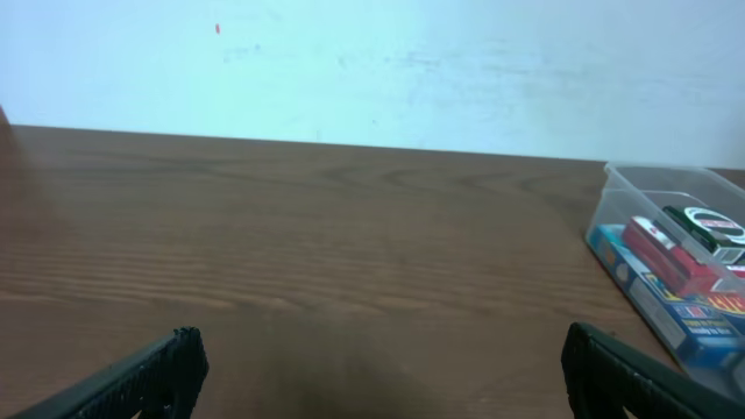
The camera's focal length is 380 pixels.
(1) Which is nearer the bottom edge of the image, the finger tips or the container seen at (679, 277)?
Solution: The finger tips are nearer the bottom of the image than the container seen at (679, 277).
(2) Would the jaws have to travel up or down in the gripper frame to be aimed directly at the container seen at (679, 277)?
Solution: For pointing at the container seen at (679, 277), the required vertical shift in the tool frame is down.
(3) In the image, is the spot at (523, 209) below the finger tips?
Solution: No.
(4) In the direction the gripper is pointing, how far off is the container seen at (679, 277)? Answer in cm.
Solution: Roughly 20.4 cm ahead of the tips.
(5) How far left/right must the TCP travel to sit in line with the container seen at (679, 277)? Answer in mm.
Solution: Roughly 272 mm right for the container seen at (679, 277).
